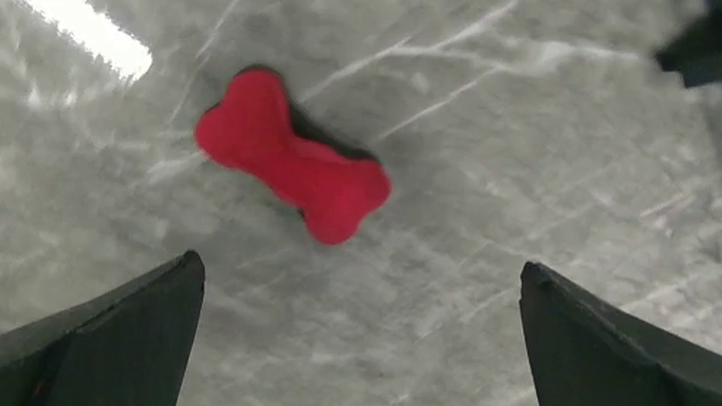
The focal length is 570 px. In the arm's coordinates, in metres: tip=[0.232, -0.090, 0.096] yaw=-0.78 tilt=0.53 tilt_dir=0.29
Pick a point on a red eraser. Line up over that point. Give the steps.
Red eraser: pixel (245, 133)
Where the gripper would land: (319, 182)
Offset right in the picture ~ -0.025 m
Offset up in the picture ~ 0.020 m
Picture right, in the arm's axes = (cos(yaw), sin(yaw)) = (cos(-0.78), sin(-0.78)) = (0.711, -0.703)
Picture up, in the arm's axes = (-sin(yaw), cos(yaw)) = (0.703, 0.711)
Move = offset right * picture right + offset up * picture up = -0.025 * (0.711, -0.703) + 0.020 * (0.703, 0.711) = (-0.004, 0.032) m
Target = tip + move = (0.232, -0.090) + (-0.004, 0.032) = (0.228, -0.058) m
Distance to move = sqrt((-0.004)**2 + 0.032**2) = 0.032 m
Already lined up (within 0.02 m)? 0.032 >= 0.02, so no
